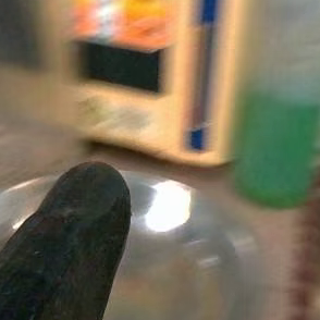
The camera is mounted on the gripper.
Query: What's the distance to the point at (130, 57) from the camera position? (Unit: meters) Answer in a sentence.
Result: The distance between the lens and the point at (130, 57) is 0.291 m.
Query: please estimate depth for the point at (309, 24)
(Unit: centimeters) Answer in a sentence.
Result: The camera is separated from the point at (309, 24) by 24.3 cm.
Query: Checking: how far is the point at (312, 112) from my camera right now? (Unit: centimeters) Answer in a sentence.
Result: The z-distance from the camera to the point at (312, 112) is 27.0 cm.
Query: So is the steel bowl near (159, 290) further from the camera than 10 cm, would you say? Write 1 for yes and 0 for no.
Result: 1
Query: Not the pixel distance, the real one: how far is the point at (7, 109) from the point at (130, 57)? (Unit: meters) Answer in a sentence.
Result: The segment joining the point at (7, 109) and the point at (130, 57) has a length of 0.081 m.
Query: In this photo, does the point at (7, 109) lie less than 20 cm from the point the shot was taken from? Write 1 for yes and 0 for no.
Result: 0
